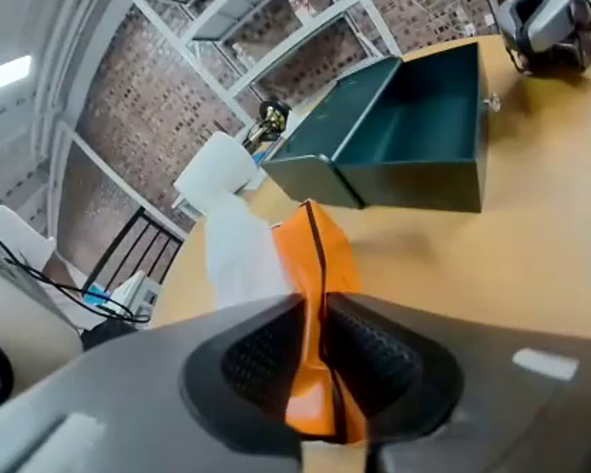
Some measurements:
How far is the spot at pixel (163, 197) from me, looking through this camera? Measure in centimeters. Around 248.5 cm.
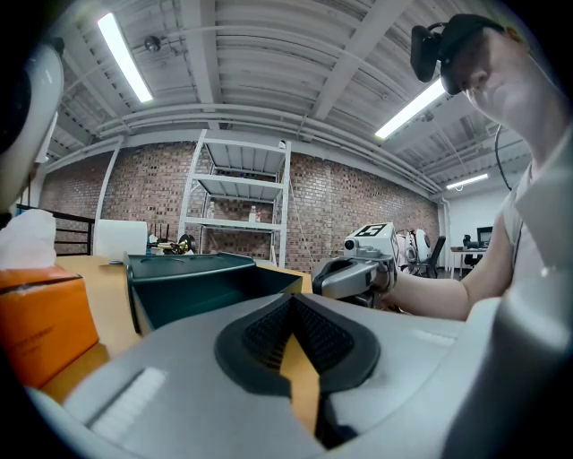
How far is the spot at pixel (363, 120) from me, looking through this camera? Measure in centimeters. Around 169.0 cm.
